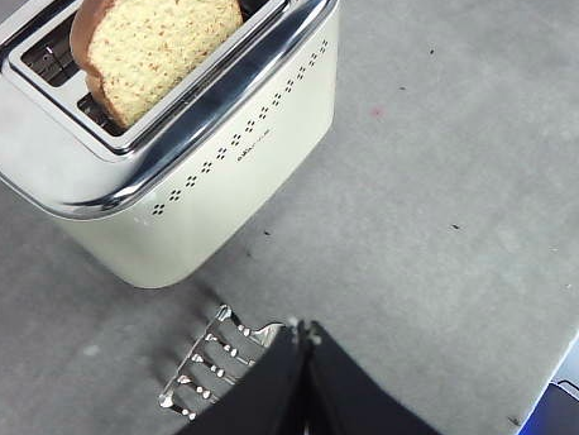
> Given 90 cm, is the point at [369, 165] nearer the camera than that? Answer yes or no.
yes
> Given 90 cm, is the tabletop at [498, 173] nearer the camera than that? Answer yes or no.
yes
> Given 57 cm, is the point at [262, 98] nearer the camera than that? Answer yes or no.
yes
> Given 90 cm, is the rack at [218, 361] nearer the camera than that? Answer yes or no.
yes
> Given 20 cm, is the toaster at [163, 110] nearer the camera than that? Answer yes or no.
no
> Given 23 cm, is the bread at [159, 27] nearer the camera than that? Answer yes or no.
no
